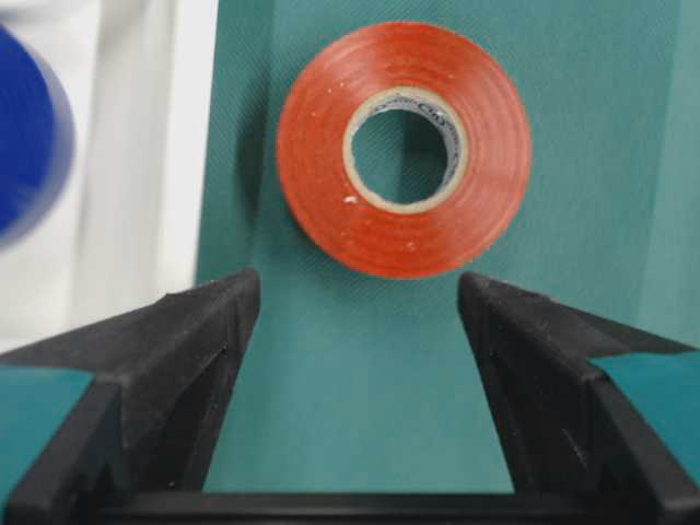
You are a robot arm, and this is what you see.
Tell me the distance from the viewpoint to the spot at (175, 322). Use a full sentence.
The camera sees the spot at (175, 322) at a depth of 120 mm.
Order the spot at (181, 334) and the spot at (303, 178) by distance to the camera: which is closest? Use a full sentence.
Of the spot at (181, 334) and the spot at (303, 178), the shallower in depth is the spot at (181, 334).
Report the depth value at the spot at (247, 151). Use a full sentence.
The z-distance from the camera to the spot at (247, 151) is 216 mm.
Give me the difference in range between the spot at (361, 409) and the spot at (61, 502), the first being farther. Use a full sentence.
From the camera, the spot at (361, 409) is more distant than the spot at (61, 502) by 134 mm.
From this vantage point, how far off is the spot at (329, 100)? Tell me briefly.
The spot at (329, 100) sits 199 mm from the camera.
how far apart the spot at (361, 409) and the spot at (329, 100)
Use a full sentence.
The estimated distance from the spot at (329, 100) to the spot at (361, 409) is 94 mm.
